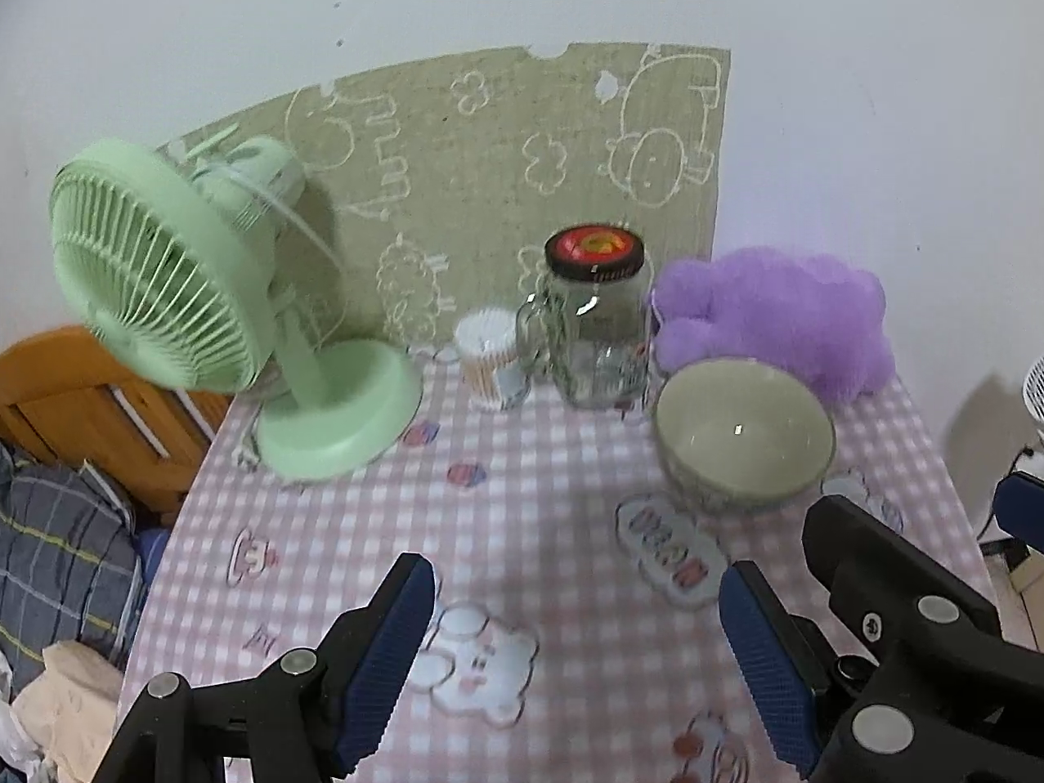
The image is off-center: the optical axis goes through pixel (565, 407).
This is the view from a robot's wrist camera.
Give the purple plush's coordinates in the camera frame, in mm, with axes x forward, y right, z down.
[372, 194, -94]

Give the green fan's coordinates in the camera frame, in mm, with axes x forward, y right, z down.
[185, -211, -88]

